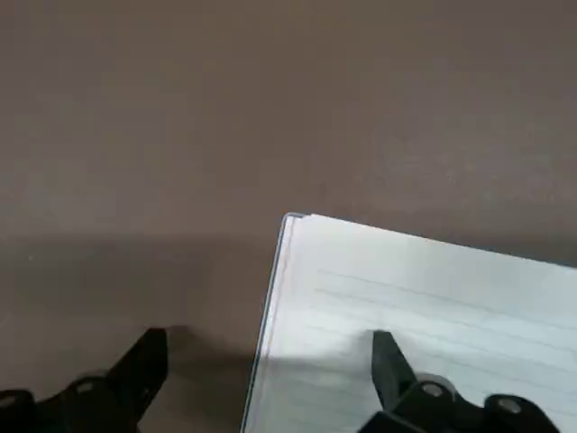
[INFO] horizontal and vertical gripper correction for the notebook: 8.7cm to the right, then 1.2cm up
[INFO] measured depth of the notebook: 14.2cm
